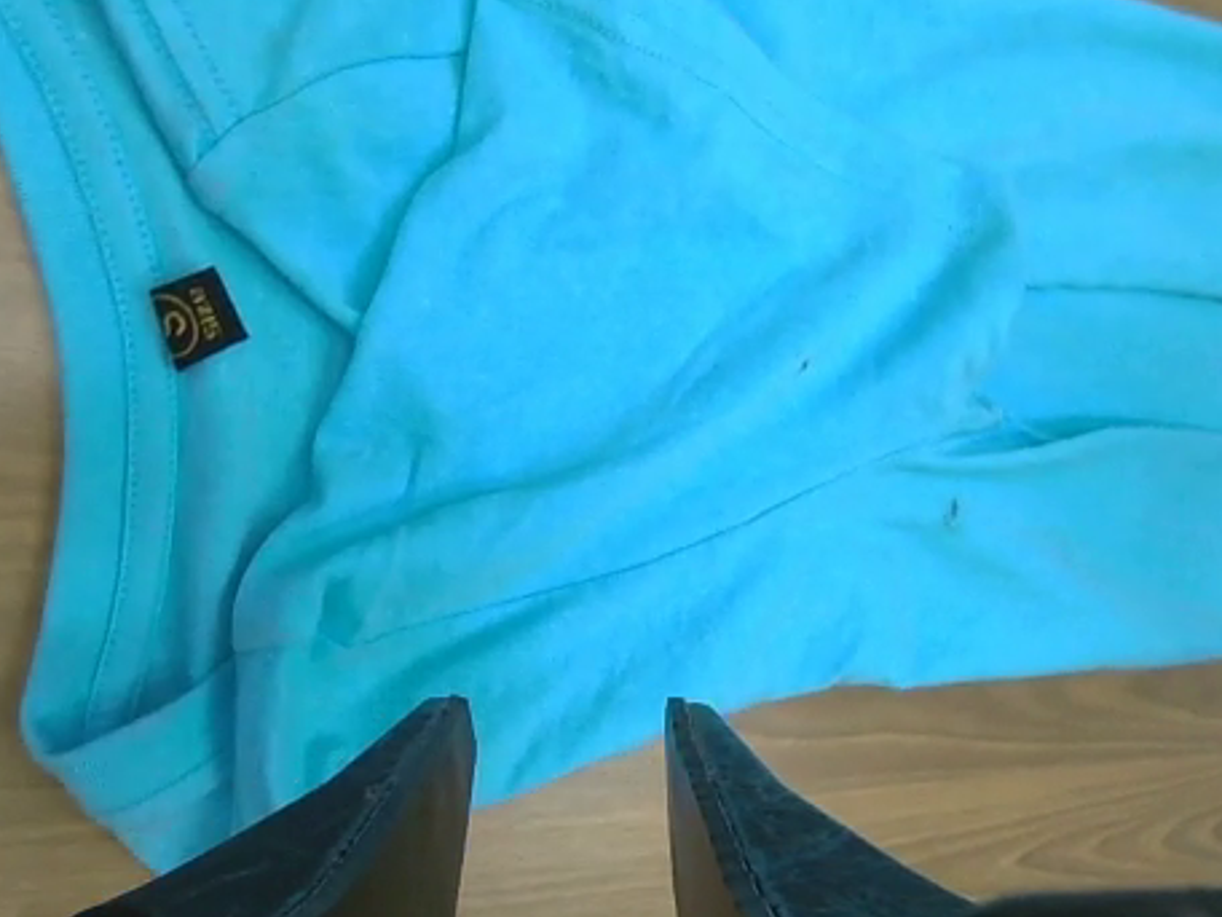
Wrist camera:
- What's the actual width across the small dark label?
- ~1.5 centimetres
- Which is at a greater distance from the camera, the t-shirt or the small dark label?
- the t-shirt
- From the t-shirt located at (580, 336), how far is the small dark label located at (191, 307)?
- ~8.8 centimetres
